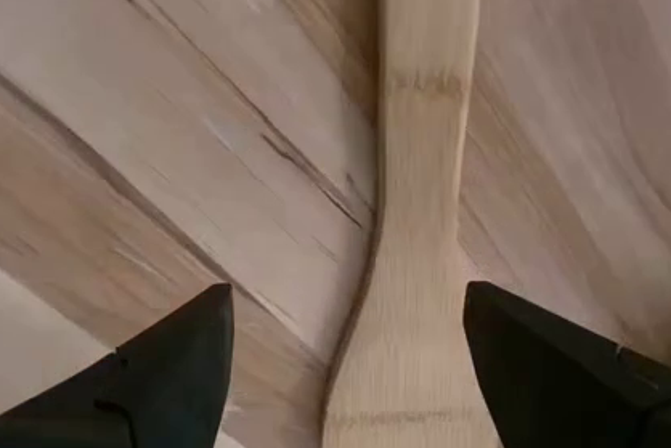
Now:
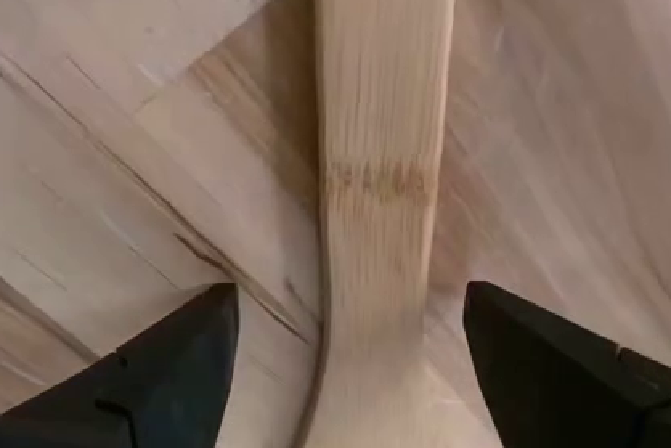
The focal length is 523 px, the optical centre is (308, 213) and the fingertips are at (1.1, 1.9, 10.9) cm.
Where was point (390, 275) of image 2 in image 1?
[432, 167]
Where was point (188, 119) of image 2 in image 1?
[277, 38]
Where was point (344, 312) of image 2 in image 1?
[394, 202]
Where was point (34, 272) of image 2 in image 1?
[150, 171]
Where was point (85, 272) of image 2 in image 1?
[189, 168]
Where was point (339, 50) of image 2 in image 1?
out of view
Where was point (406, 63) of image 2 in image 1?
out of view
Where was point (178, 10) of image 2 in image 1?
out of view
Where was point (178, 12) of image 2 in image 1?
out of view
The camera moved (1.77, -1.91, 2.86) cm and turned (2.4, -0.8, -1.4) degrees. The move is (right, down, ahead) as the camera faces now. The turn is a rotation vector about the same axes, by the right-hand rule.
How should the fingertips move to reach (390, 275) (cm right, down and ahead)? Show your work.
Same point in image 1: (432, 167)
Lens distortion: small
Corrected for the turn = (432, 167) rotated by (-2.4, 0.8, 1.4) degrees = (440, 192)
Shift in y = 192 - 275 = -83 px
Pixels from centre = 192 - 213 = -21 px
Depth = (focal length · move down - pixels from centre · move ahead) / shift = (523 · (-1.91) - (-21) · 2.86) / (-83) = (-998.93 - (-60.06)) / (-83) = -938.87 / (-83) = 11.3 cm
Right of the camera = (x - centre x) · depth / focal length = (390 - 308) · 11.3 / 523 = 1.8 cm
Down from the camera = (y - centre y) · depth / focal length = (275 - 213) · 11.3 / 523 = 1.3 cm
Offset = (right, down, depth) - fingertips = (1.8, 1.3, 11.3) - (1.1, 1.9, 10.9) = (0.7, -0.6, 0.4) cm
Between the fingers? maybe
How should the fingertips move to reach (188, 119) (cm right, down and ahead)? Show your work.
Same point in image 1: (277, 38)
Lens distortion: small
Corrected for the turn = (277, 38) rotated by (-2.4, 0.8, 1.4) degrees = (289, 62)
Shift in x = 289 - 188 = 101 px
Pixels from centre = 289 - 308 = -19 px
Depth = (focal length · move right - pixels from centre · move ahead) / shift = (523 · 1.77 - (-19) · 2.86) / 101 = (925.71 - (-54.34)) / 101 = 980.05 / 101 = 9.7 cm
Right of the camera = (x - centre x) · depth / focal length = (188 - 308) · 9.7 / 523 = -2.2 cm
Down from the camera = (y - centre y) · depth / focal length = (119 - 213) · 9.7 / 523 = -1.7 cm
Offset = (right, down, depth) - fingertips = (-2.2, -1.7, 9.7) - (1.1, 1.9, 10.9) = (-3.3, -3.6, -1.2) cm
Between the fingers? no
